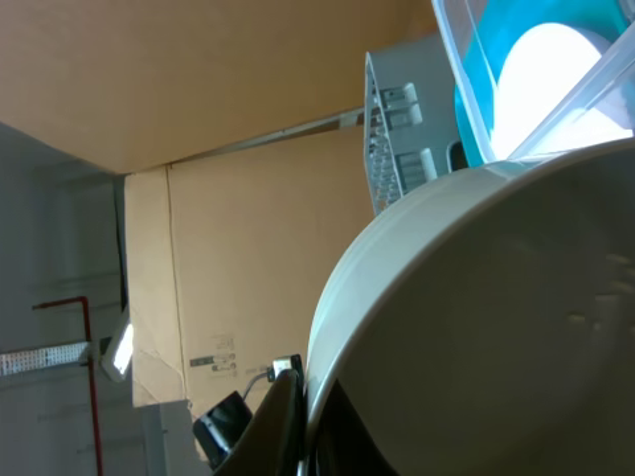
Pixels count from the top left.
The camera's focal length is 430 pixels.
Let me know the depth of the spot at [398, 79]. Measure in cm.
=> 58.7 centimetres
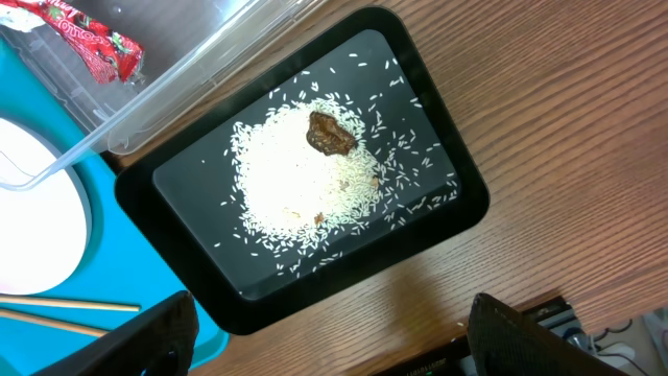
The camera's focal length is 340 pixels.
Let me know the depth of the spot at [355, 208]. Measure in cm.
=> 31.4 centimetres
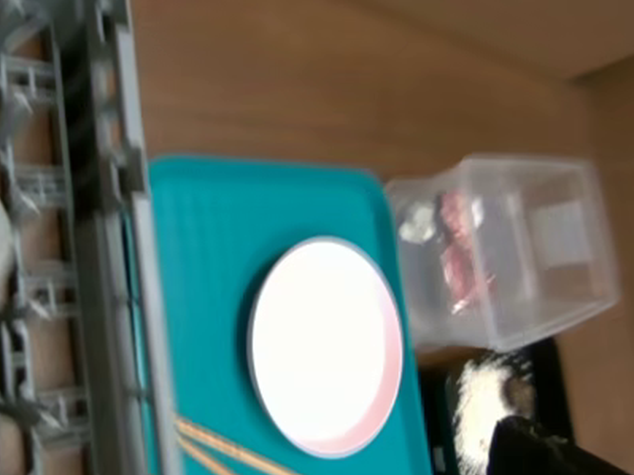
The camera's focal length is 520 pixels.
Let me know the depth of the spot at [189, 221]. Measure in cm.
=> 39.9 centimetres
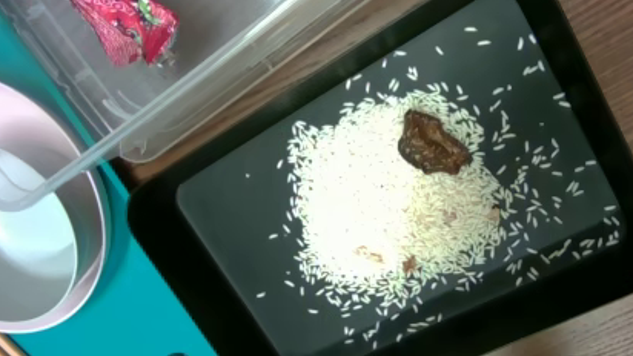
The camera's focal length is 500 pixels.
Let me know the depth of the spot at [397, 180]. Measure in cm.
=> 30.3 centimetres
